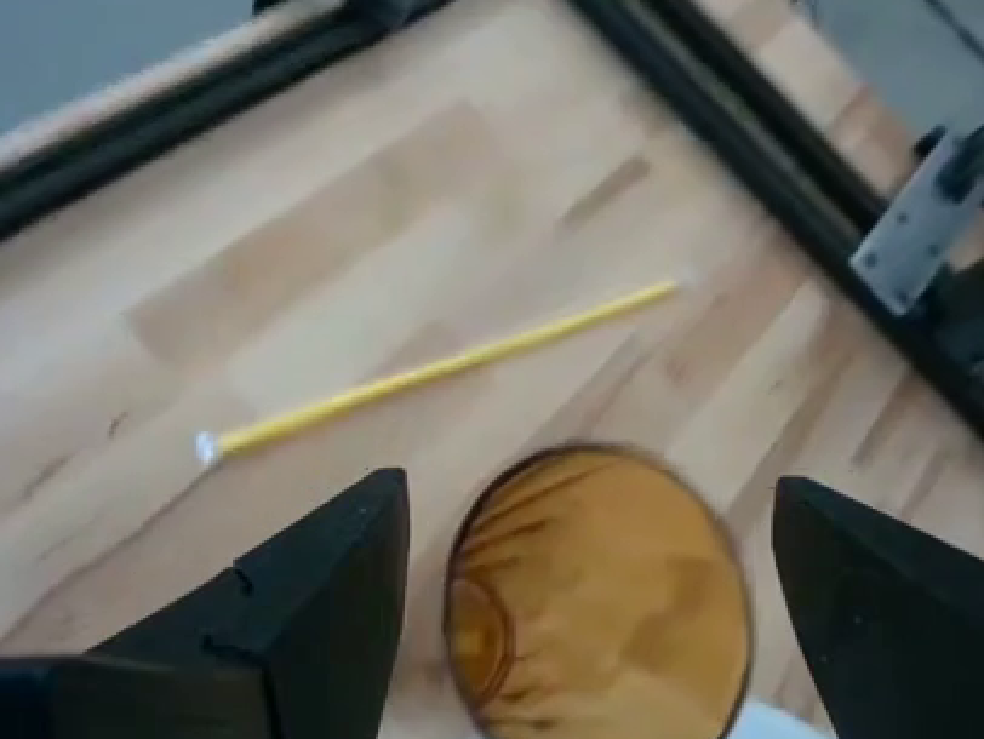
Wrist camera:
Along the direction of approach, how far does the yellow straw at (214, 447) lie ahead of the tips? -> 19.9 cm.
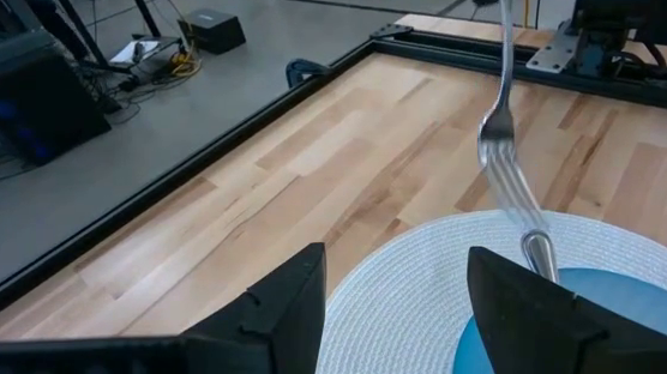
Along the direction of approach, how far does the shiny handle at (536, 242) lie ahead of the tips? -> 13.8 cm.
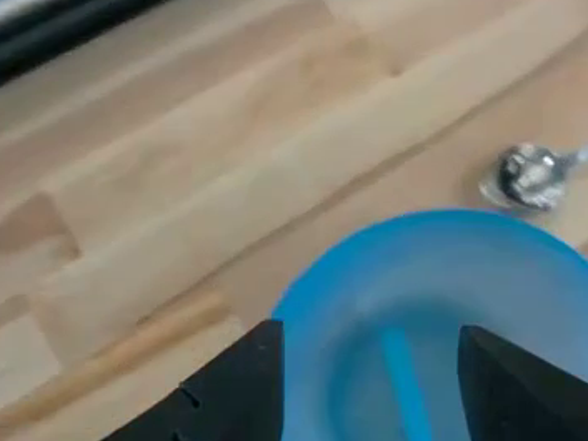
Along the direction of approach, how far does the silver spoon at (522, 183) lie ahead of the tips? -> 18.7 cm.
